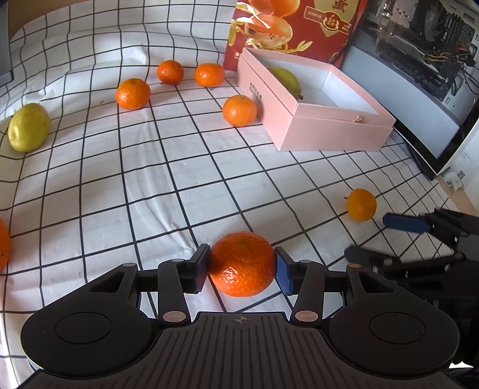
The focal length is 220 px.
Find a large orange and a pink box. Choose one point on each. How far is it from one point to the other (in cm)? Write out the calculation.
Large orange: pixel (242, 259), depth ≈ 12.4 cm
Pink box: pixel (336, 115), depth ≈ 23.6 cm
Difference across the image ≈ 17.5 cm
Depth difference = 23.6 − 12.4 = 11.2 cm
Distance = √(difference across the image² + depth difference²) = √(17.5² + 11.2²) = 20.8 cm
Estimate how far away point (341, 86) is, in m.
0.370
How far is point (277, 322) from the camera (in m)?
0.058
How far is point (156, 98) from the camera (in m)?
0.293
